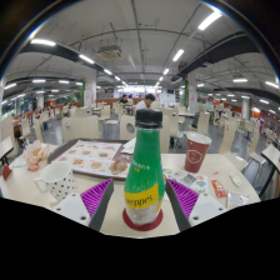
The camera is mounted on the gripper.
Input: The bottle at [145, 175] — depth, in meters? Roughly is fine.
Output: Approx. 0.11 m.
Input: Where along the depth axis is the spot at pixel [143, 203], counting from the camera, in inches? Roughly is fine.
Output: Approx. 4 in.
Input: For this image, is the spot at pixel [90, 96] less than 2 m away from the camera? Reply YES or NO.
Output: NO.
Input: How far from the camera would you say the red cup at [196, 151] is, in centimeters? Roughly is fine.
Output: Approx. 31 cm.
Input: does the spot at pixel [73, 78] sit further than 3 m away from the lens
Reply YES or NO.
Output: YES.
